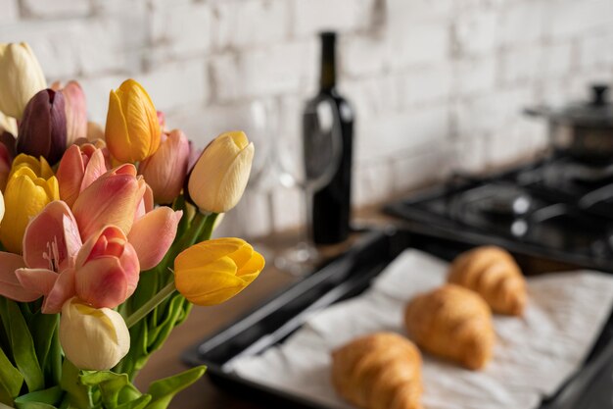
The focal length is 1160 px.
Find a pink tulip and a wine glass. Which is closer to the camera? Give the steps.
Pink tulip: at (50, 256), depth: about 81.3 cm
Wine glass: at (308, 175), depth: about 144.3 cm
Comparison: 81.3 < 144.3
Closer: pink tulip
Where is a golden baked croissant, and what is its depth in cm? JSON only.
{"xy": [452, 325], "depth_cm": 123.5}
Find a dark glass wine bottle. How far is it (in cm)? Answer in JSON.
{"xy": [342, 179], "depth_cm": 150.0}
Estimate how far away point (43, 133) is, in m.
0.88
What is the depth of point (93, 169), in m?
0.84
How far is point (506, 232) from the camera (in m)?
1.56
